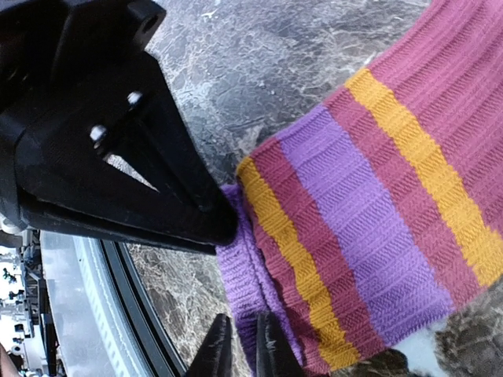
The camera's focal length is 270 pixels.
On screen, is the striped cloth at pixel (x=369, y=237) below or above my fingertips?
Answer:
In the image, the striped cloth at pixel (x=369, y=237) is above the fingertips.
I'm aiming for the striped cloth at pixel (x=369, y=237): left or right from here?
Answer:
I'm going with right.
